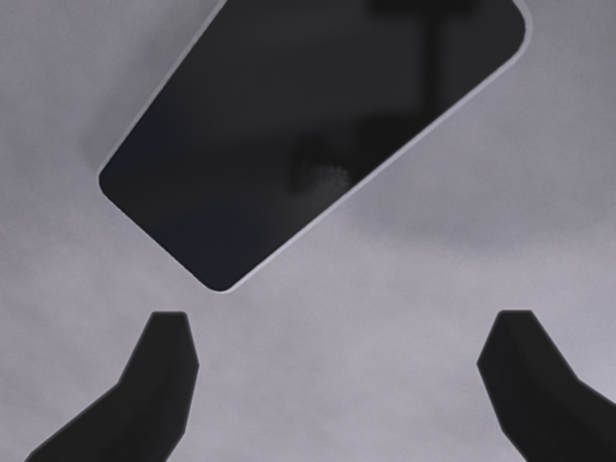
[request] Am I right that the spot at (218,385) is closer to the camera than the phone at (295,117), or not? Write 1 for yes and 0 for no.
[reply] 0
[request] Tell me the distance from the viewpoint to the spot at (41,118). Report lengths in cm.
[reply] about 16.5 centimetres
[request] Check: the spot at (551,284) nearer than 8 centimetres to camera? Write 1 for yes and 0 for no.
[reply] 0
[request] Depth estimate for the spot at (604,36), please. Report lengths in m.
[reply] about 0.114 metres
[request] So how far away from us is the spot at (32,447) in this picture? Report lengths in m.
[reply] about 0.287 metres
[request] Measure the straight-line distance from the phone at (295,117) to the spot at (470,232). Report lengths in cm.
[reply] about 7.2 centimetres
